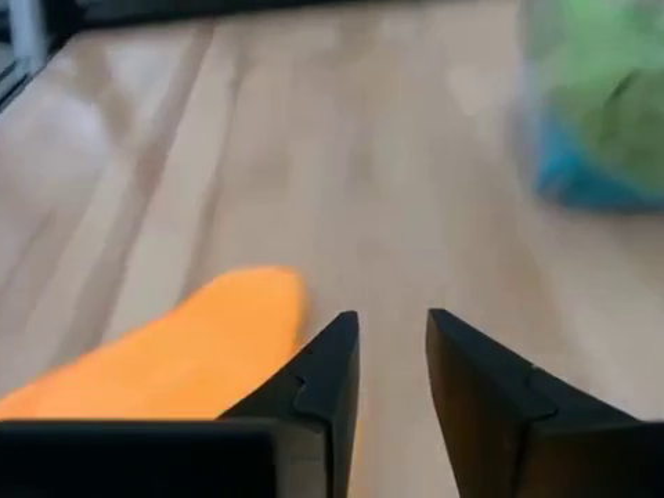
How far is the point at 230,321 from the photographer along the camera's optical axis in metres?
0.22

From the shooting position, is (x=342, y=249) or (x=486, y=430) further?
(x=342, y=249)

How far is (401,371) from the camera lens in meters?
0.21

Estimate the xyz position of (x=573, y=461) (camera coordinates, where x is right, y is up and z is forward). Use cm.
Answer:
(2.6, -2.3, 4.7)

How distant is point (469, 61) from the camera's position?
16.76 inches

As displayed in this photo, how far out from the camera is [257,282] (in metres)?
0.24

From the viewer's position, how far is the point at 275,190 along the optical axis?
312 mm

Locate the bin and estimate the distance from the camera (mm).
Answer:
(637, 111), 216 mm

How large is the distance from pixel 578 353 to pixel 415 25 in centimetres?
42.5

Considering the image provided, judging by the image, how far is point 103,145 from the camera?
37.5cm

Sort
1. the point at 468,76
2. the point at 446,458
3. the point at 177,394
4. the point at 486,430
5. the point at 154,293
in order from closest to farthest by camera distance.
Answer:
the point at 486,430 < the point at 446,458 < the point at 177,394 < the point at 154,293 < the point at 468,76

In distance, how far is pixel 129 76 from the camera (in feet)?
1.54

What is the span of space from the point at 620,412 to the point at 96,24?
26.87 inches

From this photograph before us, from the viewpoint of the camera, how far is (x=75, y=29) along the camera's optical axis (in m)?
0.56

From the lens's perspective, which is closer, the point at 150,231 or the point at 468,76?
the point at 150,231

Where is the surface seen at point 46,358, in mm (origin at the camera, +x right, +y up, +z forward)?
(-145, -56, 231)

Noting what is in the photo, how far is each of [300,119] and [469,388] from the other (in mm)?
331

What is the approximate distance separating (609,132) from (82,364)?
0.947ft

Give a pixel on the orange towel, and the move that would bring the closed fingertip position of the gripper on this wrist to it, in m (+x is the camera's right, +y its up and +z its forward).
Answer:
(181, 352), offset (-0.086, -0.030, 0.106)
